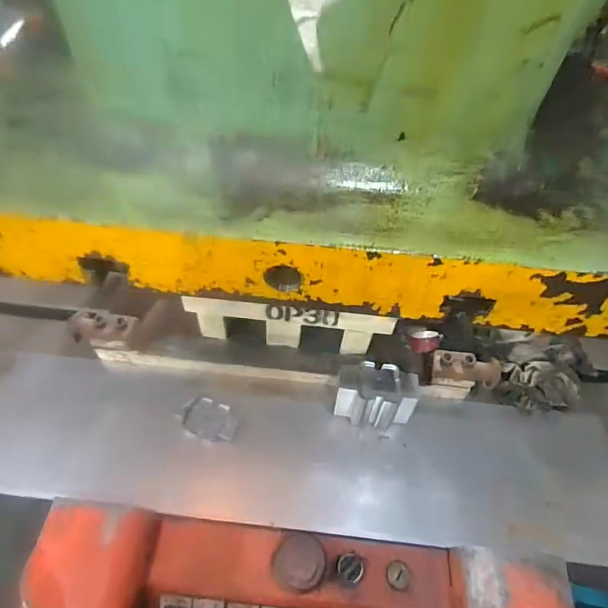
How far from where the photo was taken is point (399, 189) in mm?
354

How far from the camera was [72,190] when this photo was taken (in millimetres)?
341

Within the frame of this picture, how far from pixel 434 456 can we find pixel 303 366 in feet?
0.718

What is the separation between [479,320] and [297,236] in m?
0.173

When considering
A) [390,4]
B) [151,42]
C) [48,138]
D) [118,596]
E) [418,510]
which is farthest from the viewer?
[418,510]

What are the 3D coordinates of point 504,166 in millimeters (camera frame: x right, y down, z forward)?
(161, -110, 365)

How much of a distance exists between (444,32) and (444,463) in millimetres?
517

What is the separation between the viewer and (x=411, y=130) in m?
0.336

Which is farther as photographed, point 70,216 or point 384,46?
point 70,216

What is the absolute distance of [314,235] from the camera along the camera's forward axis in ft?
1.079

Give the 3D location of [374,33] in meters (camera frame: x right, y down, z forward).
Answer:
(0.043, -0.168, 0.283)

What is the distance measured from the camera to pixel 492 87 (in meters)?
0.312

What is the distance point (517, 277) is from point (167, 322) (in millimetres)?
484

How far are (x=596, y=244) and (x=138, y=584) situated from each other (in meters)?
0.567

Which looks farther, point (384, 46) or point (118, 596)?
point (118, 596)

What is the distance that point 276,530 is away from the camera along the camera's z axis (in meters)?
0.531

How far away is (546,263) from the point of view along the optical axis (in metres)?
0.326

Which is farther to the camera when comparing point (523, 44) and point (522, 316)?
point (522, 316)

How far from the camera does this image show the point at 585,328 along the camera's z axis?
1.239 ft

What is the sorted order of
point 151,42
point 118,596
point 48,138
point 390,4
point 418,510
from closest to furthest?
point 390,4
point 151,42
point 48,138
point 118,596
point 418,510

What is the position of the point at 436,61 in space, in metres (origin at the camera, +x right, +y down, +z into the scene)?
(0.086, -0.157, 0.296)

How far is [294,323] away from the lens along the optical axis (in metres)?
0.610

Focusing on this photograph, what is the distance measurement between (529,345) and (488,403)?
0.344 feet
